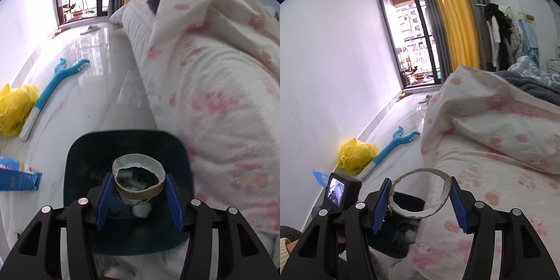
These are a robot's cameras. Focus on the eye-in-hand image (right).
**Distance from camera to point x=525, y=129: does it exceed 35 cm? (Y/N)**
N.

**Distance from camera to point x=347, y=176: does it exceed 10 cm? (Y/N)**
Y.

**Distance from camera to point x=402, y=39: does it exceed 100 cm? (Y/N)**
Y.

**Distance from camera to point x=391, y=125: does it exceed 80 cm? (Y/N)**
Y.

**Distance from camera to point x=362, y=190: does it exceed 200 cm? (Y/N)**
N.

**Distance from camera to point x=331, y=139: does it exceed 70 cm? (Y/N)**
Y.

